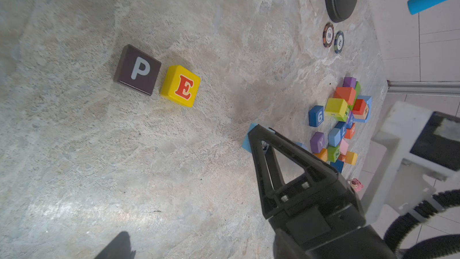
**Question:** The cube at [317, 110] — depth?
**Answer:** 36.1cm.

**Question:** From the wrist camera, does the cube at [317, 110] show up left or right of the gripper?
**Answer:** Right.

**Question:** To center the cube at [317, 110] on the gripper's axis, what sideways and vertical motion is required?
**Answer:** 21.4cm to the right and 4.9cm down.

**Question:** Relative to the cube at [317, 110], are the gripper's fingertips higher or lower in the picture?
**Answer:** Lower.

